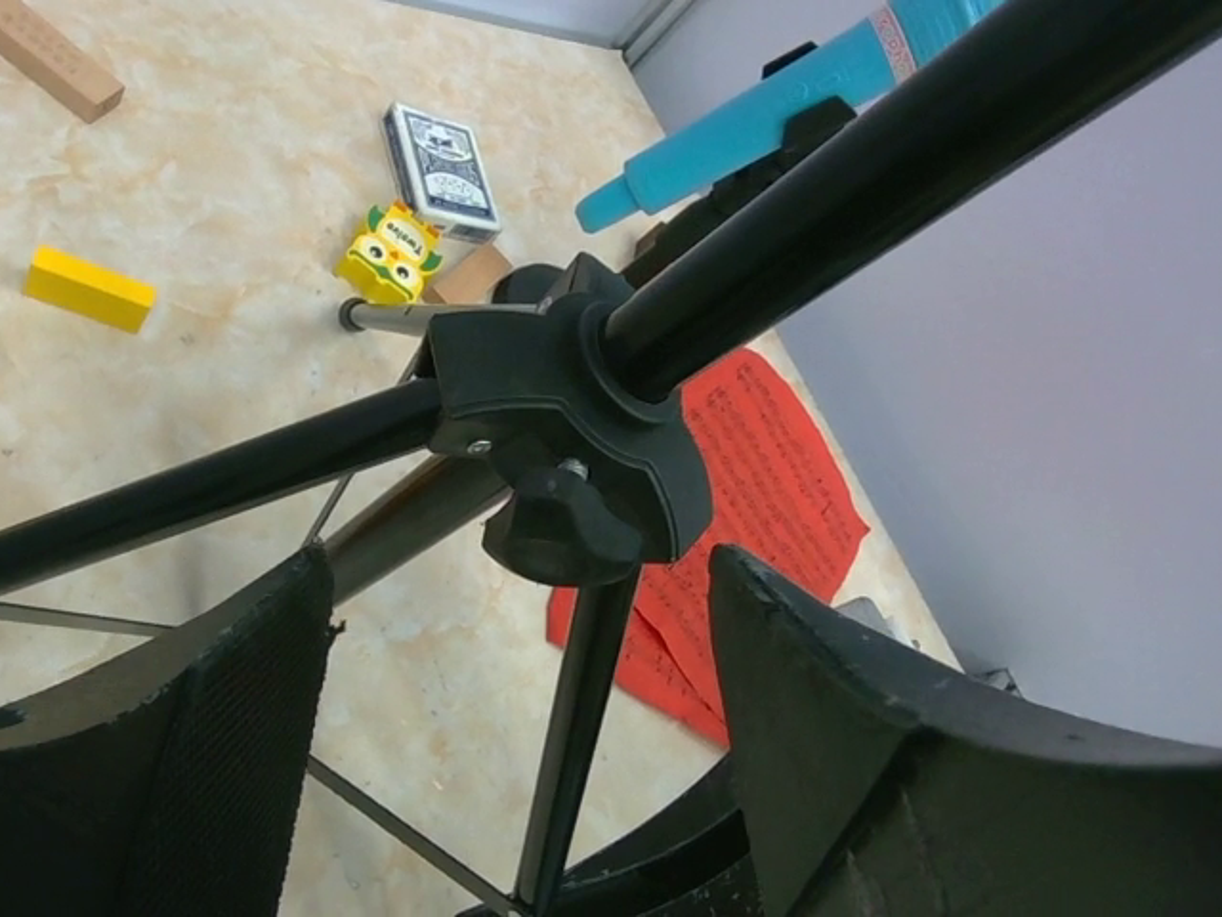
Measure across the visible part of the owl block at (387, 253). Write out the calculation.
Physical size ≈ 4.5 cm
Opposite edges: (360, 235), (426, 278)
Size in pixels = √((426 - 360)² + (278 - 235)²) = 79 px
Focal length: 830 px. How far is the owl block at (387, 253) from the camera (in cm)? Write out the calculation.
Distance from the camera = focal length · physical size / size in pixels = 830 · 4.5 / 79 = 47.3 cm
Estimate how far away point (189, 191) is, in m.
0.440
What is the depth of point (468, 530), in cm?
46.0
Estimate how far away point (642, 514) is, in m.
0.158
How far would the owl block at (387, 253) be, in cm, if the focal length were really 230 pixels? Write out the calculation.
Distance from the camera = focal length · physical size / size in pixels = 230 · 4.5 / 79 = 13.1 cm
